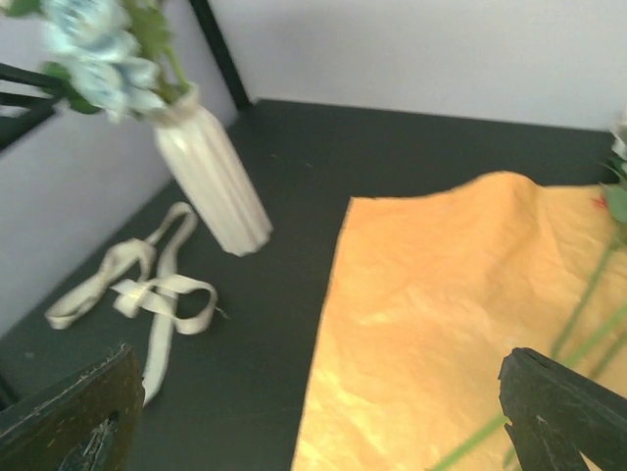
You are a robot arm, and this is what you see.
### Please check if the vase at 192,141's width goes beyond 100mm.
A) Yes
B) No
B)

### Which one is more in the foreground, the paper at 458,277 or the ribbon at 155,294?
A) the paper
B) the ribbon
A)

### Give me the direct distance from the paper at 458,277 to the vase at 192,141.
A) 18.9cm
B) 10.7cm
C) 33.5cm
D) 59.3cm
C)

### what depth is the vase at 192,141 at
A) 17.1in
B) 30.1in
A)

